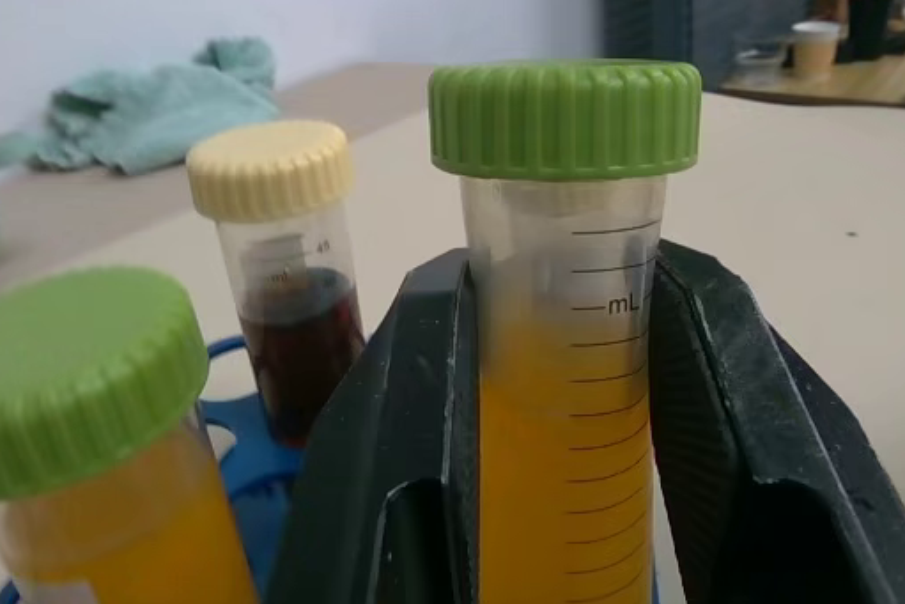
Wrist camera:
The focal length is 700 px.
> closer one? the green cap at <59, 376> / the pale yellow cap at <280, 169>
the green cap
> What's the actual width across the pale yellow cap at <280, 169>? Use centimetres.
approx. 3.3 cm
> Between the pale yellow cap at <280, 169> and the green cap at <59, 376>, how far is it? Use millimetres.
approx. 66 mm
